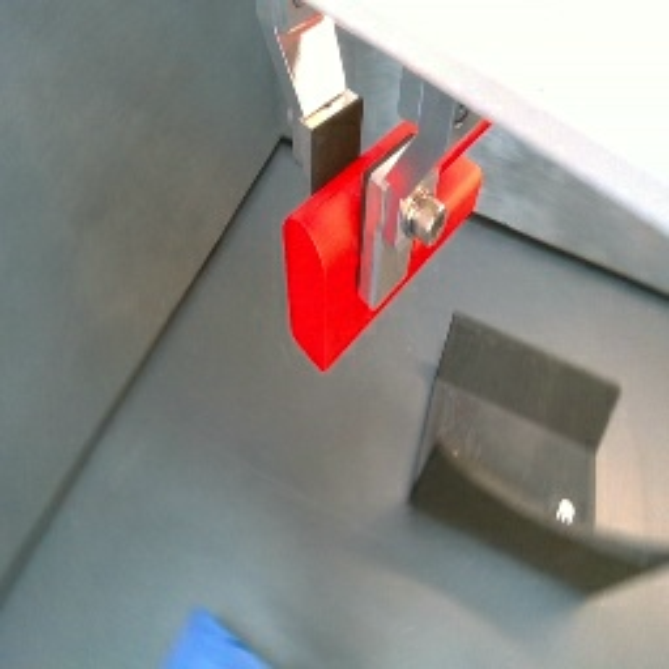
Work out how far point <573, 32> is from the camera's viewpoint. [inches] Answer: I'd estimate 2.4 inches.
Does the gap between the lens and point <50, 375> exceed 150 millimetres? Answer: Yes.
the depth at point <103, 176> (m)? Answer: Somewhere near 0.292 metres.
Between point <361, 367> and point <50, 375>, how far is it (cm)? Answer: Estimated: 21.3 centimetres.
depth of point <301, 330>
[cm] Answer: Looks like 15.8 centimetres.
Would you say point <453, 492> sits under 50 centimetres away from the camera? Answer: Yes.
